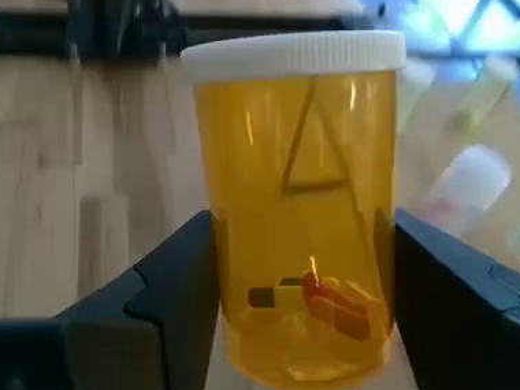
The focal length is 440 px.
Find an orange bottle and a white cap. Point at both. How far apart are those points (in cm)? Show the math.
Orange bottle: pixel (297, 219), depth ≈ 8.6 cm
White cap: pixel (293, 52), depth ≈ 7.9 cm
Offset across the image ≈ 3.1 cm
Depth offset = 8.6 - 7.9 = 0.7 cm
Straight-line distance = sqrt(offset across the image^2 + depth offset^2) = sqrt(3.1^2 + 0.7^2) = 3.2 cm
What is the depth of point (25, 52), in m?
0.547
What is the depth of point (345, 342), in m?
0.089
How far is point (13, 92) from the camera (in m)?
0.506
